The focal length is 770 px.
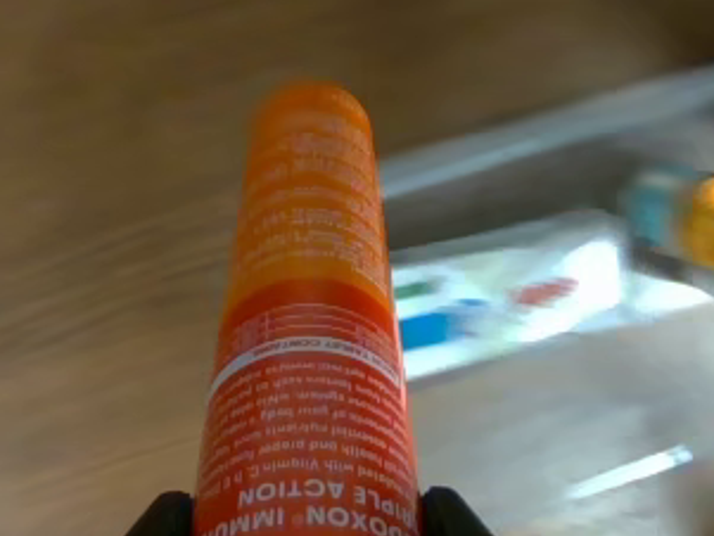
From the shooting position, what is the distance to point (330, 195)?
0.421 ft

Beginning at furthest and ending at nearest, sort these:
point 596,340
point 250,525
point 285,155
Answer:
point 596,340 → point 285,155 → point 250,525

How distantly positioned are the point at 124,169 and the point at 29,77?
53 millimetres

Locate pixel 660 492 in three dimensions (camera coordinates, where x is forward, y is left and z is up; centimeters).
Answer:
(41.8, -16.1, -11.9)

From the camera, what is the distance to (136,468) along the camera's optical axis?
346 millimetres

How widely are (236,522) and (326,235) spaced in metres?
0.051

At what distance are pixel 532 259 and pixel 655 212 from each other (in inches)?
2.33

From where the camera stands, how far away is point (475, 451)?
0.387m

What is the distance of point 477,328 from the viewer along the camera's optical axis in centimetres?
33.5

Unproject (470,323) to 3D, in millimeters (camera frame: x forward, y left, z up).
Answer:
(333, -48, -24)

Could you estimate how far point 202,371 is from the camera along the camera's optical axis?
0.345m

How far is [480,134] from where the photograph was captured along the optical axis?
355 mm

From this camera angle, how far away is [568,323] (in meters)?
0.352

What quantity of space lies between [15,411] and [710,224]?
12.03 inches

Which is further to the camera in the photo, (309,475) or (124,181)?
(124,181)

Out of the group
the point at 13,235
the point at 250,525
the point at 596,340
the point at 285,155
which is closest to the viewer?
the point at 250,525

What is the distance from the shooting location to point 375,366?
99 mm

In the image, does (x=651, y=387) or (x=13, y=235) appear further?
(x=651, y=387)

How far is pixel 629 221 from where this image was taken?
0.365 metres

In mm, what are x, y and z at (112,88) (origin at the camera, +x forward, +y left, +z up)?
(314, 102, 75)

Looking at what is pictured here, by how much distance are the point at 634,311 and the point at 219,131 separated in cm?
22.3

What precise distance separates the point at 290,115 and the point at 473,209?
8.58 inches
